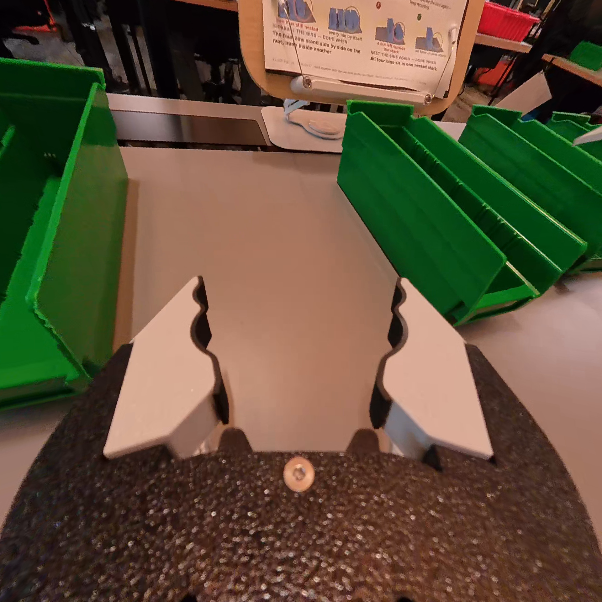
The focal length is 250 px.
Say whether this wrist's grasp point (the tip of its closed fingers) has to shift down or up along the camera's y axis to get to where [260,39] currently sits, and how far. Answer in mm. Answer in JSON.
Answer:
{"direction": "up", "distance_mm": 293}

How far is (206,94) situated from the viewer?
181.6 cm

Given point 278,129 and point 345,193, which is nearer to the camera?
point 345,193

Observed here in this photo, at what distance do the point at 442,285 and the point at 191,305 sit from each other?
0.227m

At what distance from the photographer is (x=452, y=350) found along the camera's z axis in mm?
84

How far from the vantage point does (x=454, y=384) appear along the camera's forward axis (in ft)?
0.240

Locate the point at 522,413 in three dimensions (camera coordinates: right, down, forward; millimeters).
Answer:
(57, 29, 65)

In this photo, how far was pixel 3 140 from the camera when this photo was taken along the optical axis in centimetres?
23.8

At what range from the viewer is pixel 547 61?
2326 millimetres

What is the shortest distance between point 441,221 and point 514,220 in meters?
0.096

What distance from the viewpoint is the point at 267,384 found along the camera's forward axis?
20.5 cm

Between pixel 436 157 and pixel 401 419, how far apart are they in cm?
36.6

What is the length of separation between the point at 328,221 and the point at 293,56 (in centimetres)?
20.0

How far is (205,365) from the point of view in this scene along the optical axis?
78 mm

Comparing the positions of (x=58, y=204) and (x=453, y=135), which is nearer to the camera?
(x=58, y=204)

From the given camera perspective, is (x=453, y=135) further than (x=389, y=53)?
Yes

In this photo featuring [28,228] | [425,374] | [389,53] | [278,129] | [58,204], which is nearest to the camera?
[425,374]

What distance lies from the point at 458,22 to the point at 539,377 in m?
0.478

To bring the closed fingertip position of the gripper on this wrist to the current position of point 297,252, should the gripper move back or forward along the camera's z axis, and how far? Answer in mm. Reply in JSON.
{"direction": "forward", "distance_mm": 143}

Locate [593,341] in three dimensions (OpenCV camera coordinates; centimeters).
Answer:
(34.0, 4.7, 29.3)

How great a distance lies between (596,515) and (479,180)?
30.8 centimetres

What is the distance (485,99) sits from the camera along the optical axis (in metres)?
3.624

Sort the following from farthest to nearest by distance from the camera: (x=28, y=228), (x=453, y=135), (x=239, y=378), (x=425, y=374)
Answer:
(x=453, y=135) → (x=28, y=228) → (x=239, y=378) → (x=425, y=374)

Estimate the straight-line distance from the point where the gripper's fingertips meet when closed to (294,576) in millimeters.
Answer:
127

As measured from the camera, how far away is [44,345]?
0.629 feet

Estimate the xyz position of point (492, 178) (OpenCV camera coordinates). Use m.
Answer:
(0.201, -0.128, 0.265)

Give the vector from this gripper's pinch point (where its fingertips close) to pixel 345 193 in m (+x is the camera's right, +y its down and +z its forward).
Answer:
(0.067, -0.147, 0.226)
